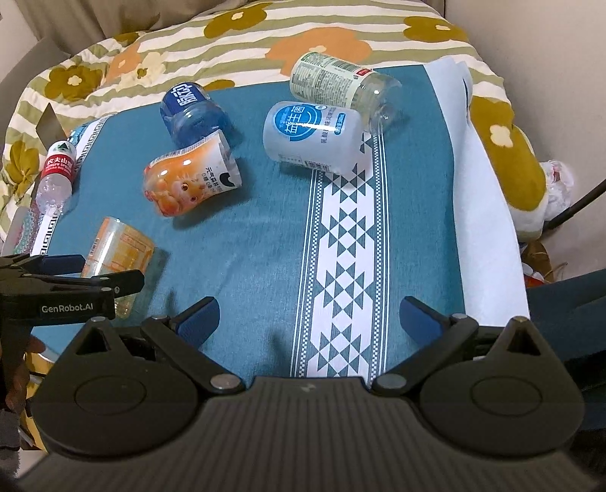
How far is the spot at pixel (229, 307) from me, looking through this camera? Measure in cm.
22.3 cm

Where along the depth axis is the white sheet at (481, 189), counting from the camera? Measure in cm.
17.6 cm

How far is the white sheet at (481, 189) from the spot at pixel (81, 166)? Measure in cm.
53.5 cm

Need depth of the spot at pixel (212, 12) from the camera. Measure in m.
0.949 m

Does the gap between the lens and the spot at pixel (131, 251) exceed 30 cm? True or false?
false

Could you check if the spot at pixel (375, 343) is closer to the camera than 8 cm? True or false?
false

